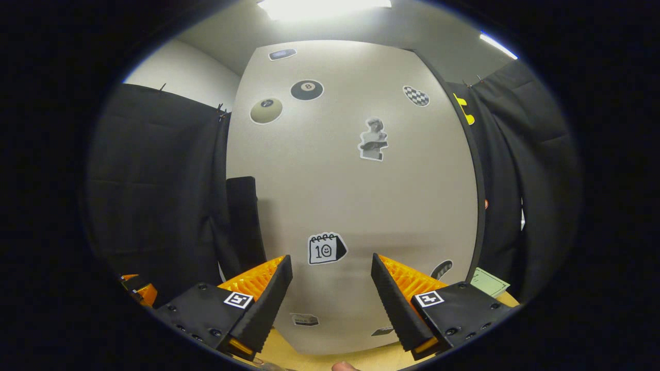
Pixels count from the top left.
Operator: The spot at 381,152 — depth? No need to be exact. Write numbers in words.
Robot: eighteen centimetres
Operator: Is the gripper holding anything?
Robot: No, its jaws are open with nothing held between them.
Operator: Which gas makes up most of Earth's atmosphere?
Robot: Nitrogen
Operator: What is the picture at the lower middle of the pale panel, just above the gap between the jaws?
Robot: A calendar page showing 10
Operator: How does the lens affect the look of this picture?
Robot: It gives a wide fisheye view with curved edges and black corners.
